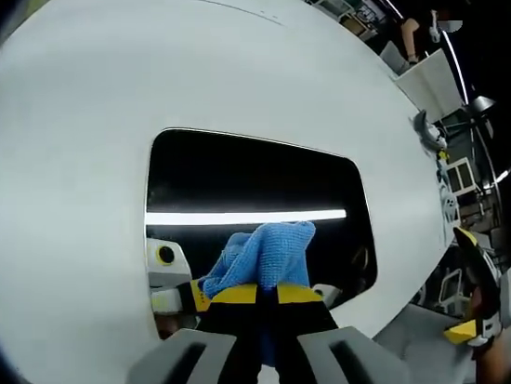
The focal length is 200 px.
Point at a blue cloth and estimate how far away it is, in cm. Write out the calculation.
Location: (266, 257)
Opposite edges: (254, 231), (261, 288)
Size in pixels = sqrt((261 - 254)^2 + (288 - 231)^2) = 57 px
Real size: about 3.6 cm
Distance = focal length * real size / size in pixels = 200 * 3.6 / 57 = 12.6 cm
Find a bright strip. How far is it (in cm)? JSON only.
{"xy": [156, 218], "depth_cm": 11.5}
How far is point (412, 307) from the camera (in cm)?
23.8
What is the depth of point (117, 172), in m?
0.112
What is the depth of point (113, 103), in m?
0.119
